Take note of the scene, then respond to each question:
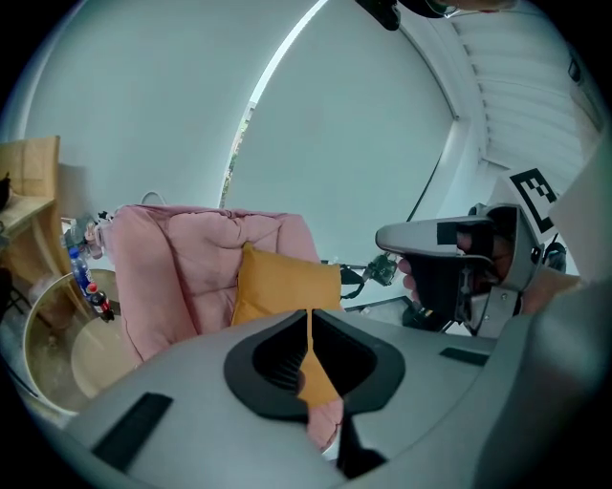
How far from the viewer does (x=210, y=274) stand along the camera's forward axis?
0.333 meters

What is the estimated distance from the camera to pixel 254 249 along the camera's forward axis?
0.405m

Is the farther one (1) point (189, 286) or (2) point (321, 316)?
(1) point (189, 286)

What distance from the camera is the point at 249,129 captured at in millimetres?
507

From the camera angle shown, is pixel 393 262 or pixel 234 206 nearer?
pixel 234 206

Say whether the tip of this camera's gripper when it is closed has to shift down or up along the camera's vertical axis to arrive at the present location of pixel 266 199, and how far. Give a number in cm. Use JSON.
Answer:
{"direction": "up", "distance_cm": 27.0}

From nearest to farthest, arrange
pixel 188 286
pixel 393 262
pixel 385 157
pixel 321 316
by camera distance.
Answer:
pixel 321 316 → pixel 188 286 → pixel 385 157 → pixel 393 262

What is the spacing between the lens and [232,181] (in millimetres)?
598

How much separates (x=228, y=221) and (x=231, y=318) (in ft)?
0.928

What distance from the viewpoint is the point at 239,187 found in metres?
0.624

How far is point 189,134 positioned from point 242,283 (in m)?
0.647

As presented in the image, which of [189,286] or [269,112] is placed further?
[269,112]

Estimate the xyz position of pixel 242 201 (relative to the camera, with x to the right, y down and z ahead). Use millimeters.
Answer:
(-319, -199, 662)

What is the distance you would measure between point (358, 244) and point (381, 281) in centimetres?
57.4

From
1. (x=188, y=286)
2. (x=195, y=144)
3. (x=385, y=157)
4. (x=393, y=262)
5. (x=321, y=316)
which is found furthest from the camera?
(x=393, y=262)

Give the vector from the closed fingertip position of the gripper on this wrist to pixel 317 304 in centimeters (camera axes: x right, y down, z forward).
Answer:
(2.4, 13.0, 28.8)

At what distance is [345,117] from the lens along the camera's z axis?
619mm

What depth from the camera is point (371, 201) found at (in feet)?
3.302

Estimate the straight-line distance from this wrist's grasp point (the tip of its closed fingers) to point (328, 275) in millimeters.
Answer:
368

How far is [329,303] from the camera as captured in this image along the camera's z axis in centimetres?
41.9

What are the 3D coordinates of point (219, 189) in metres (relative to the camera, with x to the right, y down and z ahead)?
(-0.410, -0.243, 0.593)

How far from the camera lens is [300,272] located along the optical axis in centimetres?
41.7

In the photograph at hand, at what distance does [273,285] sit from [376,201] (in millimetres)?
997

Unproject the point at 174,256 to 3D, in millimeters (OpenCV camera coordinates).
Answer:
(-308, 35, 264)

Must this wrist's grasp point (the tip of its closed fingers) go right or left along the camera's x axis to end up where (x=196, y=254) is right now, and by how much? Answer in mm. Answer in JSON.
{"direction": "left", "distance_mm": 277}

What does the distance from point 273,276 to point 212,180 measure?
536 mm
